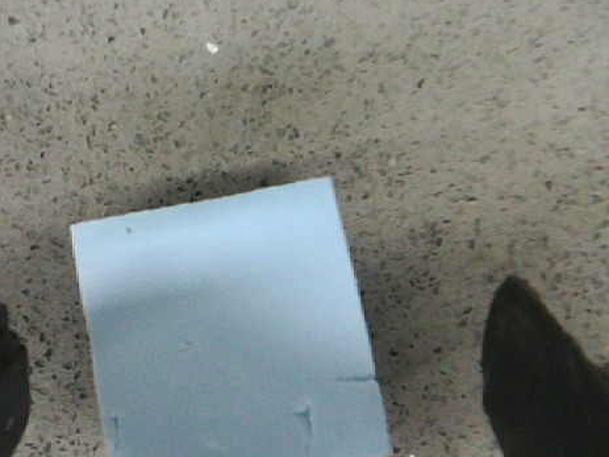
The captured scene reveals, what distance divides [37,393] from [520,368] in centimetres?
14.5

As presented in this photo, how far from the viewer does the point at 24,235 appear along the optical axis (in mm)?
192

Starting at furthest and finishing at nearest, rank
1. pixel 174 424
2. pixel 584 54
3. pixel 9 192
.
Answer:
pixel 584 54, pixel 9 192, pixel 174 424

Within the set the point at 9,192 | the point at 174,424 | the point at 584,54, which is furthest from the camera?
the point at 584,54

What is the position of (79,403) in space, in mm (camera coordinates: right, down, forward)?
(-66, 51, 187)

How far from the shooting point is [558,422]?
0.084 meters

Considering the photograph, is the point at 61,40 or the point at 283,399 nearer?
the point at 283,399

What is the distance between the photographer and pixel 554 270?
211mm

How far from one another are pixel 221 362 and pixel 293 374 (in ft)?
0.051

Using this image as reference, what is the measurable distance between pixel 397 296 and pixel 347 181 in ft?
0.131

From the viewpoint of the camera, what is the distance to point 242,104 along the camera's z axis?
207mm

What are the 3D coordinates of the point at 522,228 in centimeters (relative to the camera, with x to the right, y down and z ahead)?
(7.0, 0.0, 21.2)

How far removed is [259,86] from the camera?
20.9 centimetres

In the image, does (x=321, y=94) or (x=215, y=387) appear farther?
(x=321, y=94)

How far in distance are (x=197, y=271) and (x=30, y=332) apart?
0.079 metres

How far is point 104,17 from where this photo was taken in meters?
0.206

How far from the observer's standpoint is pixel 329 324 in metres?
0.141

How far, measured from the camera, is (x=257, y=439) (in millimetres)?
135

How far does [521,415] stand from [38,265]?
0.488 ft

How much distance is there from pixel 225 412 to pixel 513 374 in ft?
0.210

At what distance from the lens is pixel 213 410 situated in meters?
0.135

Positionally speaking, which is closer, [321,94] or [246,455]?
[246,455]

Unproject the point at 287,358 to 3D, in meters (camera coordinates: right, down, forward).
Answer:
(-0.004, 0.028, 0.138)
